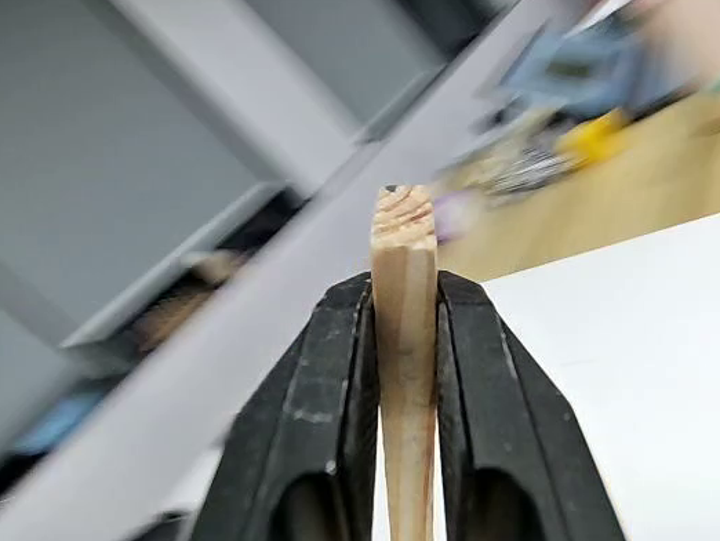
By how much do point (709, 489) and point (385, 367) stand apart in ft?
0.782

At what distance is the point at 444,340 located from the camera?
0.073 metres

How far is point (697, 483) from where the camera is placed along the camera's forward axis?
21.3cm

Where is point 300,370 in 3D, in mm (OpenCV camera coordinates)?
(-9, 16, 67)

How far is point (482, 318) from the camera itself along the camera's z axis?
7.4cm

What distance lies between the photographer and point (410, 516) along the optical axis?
0.342 ft

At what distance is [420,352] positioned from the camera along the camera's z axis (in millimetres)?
84

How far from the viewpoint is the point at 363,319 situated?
0.252 ft

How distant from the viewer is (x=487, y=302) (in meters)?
0.078

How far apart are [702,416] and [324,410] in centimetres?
28.3

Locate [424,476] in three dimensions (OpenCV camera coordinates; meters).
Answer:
(0.016, 0.050, 0.101)

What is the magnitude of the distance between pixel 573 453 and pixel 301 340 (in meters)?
0.045

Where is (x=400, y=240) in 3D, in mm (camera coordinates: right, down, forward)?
(8, -6, 79)

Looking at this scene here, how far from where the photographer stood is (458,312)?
0.076 meters

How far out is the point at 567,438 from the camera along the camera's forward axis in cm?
5.6
